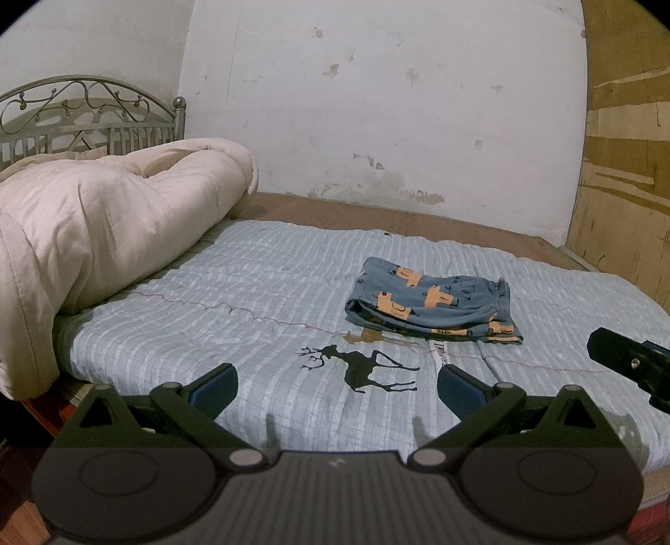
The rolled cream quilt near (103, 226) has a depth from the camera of 33.7 cm.
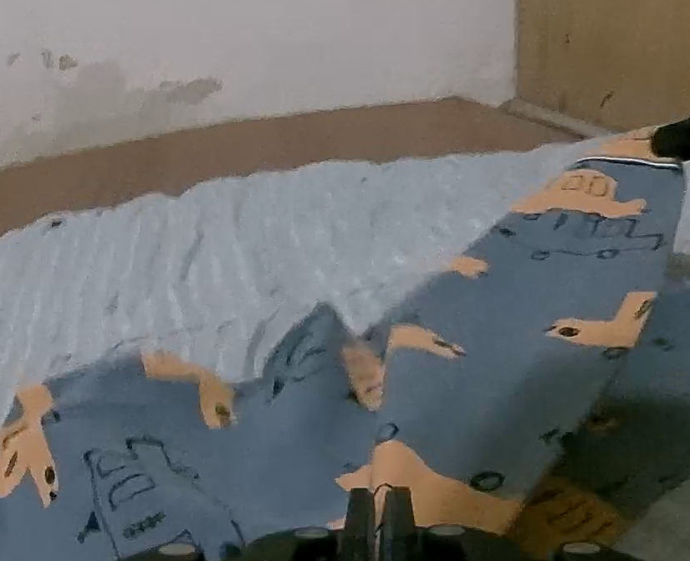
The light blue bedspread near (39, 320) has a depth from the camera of 40.2 cm.
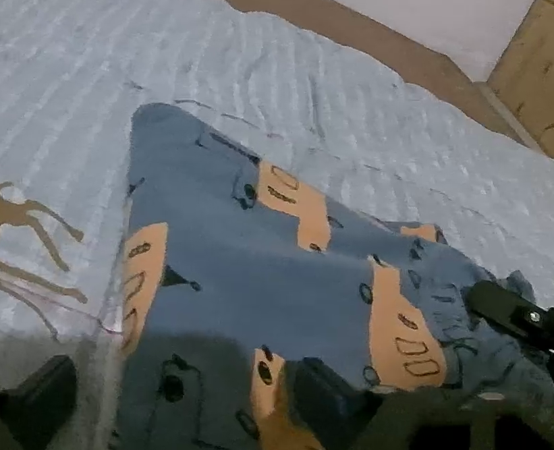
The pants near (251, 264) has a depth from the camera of 19.2 cm.
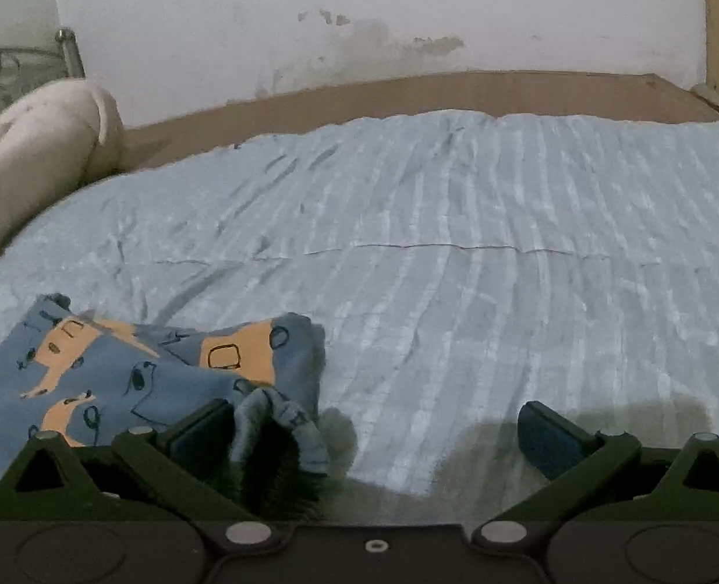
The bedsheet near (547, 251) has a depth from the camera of 22.1 cm.
